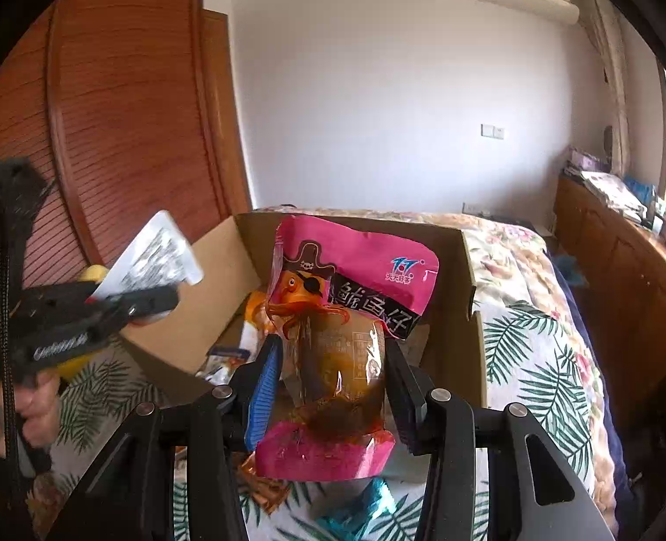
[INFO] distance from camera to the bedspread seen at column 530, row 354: 0.259 m
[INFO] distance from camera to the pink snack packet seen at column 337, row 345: 0.097 m
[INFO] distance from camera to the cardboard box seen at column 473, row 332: 0.168 m
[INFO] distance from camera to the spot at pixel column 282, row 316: 0.117 m
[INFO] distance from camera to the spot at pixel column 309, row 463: 0.078 m
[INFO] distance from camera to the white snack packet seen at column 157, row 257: 0.152 m
